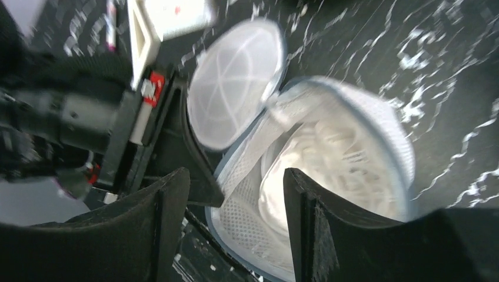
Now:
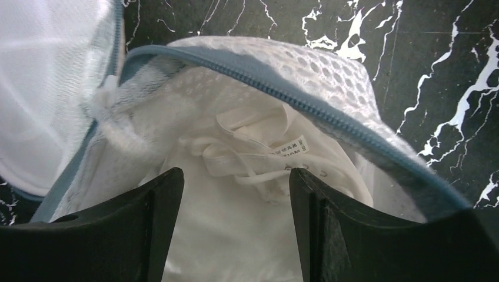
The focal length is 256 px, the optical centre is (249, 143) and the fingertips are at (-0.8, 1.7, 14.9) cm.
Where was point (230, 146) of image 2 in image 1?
[322, 151]
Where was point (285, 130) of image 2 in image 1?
[352, 145]
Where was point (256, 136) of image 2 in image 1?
[336, 146]
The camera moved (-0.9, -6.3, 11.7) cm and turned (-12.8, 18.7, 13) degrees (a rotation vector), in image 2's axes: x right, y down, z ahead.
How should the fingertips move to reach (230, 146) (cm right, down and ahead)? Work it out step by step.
Match in image 1: (322, 151)
Lens distortion: small
With the camera's turn undone = (322, 151) rotated by (12.8, -18.7, -13) degrees = (231, 87)
Disparity in y = 87 − 146 = -59 px
Pixels from centre = 87 − 143 = -56 px
Depth = (focal length × move down − pixels from centre × move ahead) ÷ disparity = (256 × (-6.3) − (-56) × 11.7) ÷ (-59) = (-1612.8 − (-655.2)) ÷ (-59) = -957.6 ÷ (-59) = 16.2 cm
Right of the camera = (x − centre x) × depth ÷ focal length = (230 − 249) × 16.2 ÷ 256 = -1.2 cm
Down from the camera = (y − centre y) × depth ÷ focal length = (146 − 143) × 16.2 ÷ 256 = 0.2 cm
Offset = (right, down, depth) − fingertips = (-1.2, 0.2, 16.2) − (-0.8, 1.7, 14.9) = (-0.4, -1.5, 1.3) cm
Would the fingertips close on that exact spot? no
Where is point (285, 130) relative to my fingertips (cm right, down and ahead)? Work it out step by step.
Match in image 1: (352, 145)
Lens distortion: small
With the camera's turn undone = (352, 145) rotated by (12.8, -18.7, -13) degrees = (257, 76)
Disparity in y = 76 − 130 = -54 px
Pixels from centre = 76 − 143 = -67 px
Depth = (focal length × move down − pixels from centre × move ahead) ÷ disparity = (256 × (-6.3) − (-67) × 11.7) ÷ (-54) = (-1612.8 − (-783.9)) ÷ (-54) = -828.9 ÷ (-54) = 15.3 cm
Right of the camera = (x − centre x) × depth ÷ focal length = (285 − 249) × 15.3 ÷ 256 = 2.2 cm
Down from the camera = (y − centre y) × depth ÷ focal length = (130 − 143) × 15.3 ÷ 256 = -0.8 cm
Offset = (right, down, depth) − fingertips = (2.2, -0.8, 15.3) − (-0.8, 1.7, 14.9) = (3.0, -2.5, 0.4) cm
Would the fingertips close on that exact spot? no
